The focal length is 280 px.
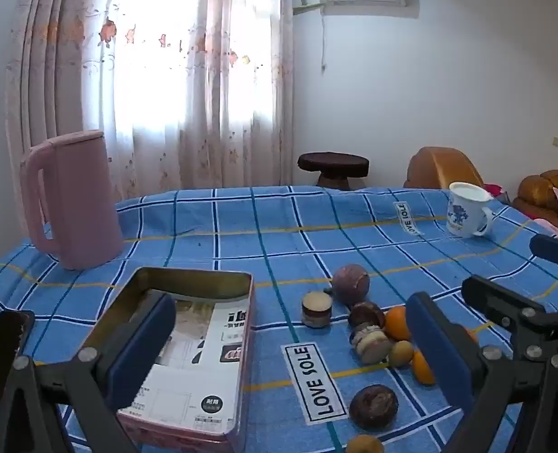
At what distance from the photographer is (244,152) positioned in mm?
1975

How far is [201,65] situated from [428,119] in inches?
79.75

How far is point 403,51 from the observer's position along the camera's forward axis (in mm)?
2014

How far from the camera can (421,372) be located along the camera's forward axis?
0.205 meters

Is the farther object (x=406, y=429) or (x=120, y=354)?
(x=406, y=429)

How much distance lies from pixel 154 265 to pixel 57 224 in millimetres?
180

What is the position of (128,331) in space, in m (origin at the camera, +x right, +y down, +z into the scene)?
(-0.050, 0.035, 0.077)

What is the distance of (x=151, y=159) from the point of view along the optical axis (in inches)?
47.92

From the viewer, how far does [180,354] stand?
0.819ft

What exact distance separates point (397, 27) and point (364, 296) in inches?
107.19

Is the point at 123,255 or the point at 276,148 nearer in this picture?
the point at 123,255

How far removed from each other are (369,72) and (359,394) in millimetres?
2697

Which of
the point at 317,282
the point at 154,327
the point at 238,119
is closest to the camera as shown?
the point at 154,327

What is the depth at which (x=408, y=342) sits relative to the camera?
236 millimetres

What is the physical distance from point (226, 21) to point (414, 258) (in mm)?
1724

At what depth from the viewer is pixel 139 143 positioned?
3.778 feet

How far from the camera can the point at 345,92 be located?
2.383 meters

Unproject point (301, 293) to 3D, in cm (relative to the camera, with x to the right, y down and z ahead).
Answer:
(2.9, 8.7, 35.2)

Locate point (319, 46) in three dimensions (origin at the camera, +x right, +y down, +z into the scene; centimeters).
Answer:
(38.5, -176.1, 228.4)

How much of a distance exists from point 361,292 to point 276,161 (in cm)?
220.6

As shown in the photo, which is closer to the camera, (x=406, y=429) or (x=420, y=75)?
(x=406, y=429)

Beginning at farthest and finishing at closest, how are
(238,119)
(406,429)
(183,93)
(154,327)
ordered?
(238,119) > (183,93) > (406,429) > (154,327)

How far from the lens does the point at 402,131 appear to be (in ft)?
7.598
